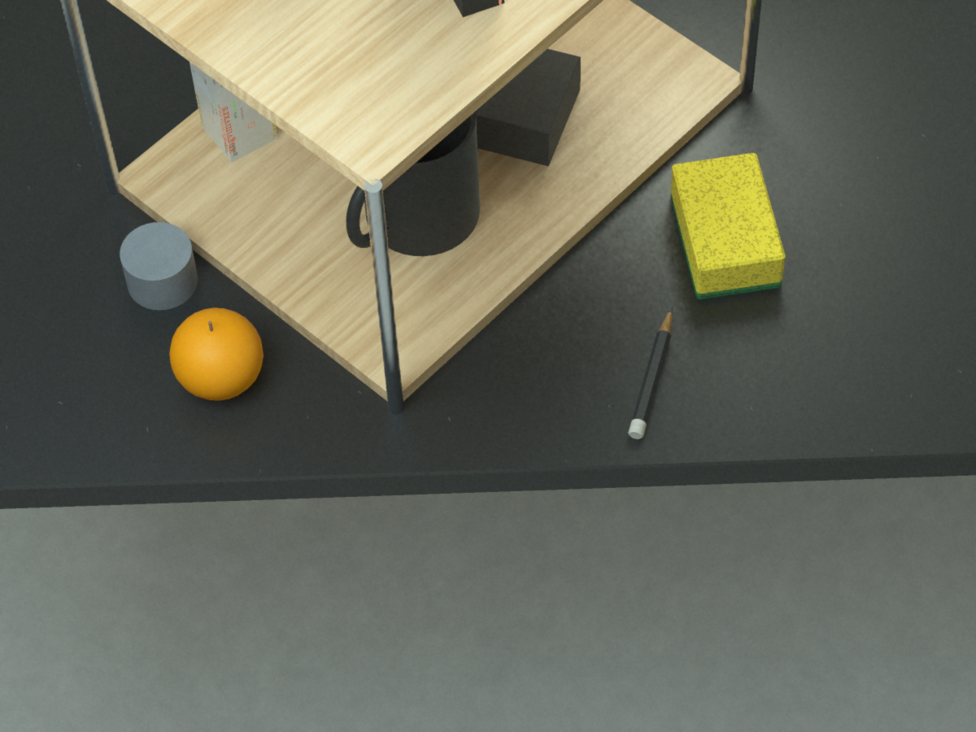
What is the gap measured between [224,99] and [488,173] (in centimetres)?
20.7

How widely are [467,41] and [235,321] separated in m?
0.278

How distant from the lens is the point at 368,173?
1.595 metres

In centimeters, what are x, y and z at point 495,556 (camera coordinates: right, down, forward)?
(0.8, 20.8, 275.8)

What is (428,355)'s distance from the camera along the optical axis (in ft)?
5.962

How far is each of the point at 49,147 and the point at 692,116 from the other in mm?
495

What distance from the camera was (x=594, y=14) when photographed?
1990mm

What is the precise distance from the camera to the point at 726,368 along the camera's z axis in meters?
1.820

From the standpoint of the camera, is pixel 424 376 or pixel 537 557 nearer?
pixel 424 376

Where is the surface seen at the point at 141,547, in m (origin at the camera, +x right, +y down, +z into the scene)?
(-0.380, 0.200, 2.775)

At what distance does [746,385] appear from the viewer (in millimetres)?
1812

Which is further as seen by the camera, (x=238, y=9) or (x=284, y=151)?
(x=284, y=151)

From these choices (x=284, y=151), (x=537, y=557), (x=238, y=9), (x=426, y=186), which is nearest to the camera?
(x=238, y=9)

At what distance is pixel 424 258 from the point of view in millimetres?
1865

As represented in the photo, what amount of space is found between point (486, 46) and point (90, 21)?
1.603 feet

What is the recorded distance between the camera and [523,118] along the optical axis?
6.178 feet

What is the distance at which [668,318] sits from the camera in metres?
1.836
